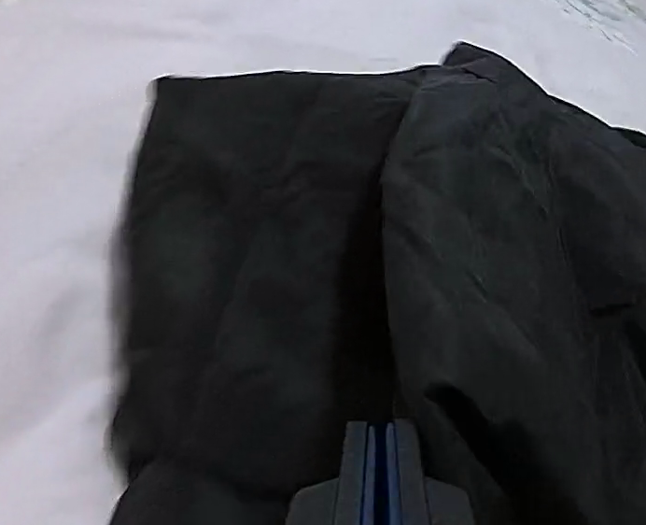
The depth of the point at (326, 88) is twenty-two centimetres.
Checking the point at (137, 80) against the point at (315, 154), the one with less depth is the point at (315, 154).
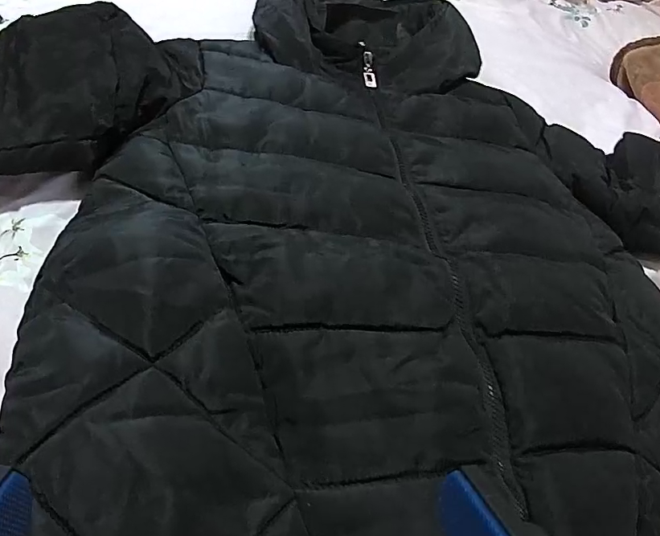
The depth of the black quilted hooded jacket near (321, 272) is twenty-seven centimetres.
Checking the point at (407, 80) against the point at (40, 480), the one with less depth is the point at (40, 480).
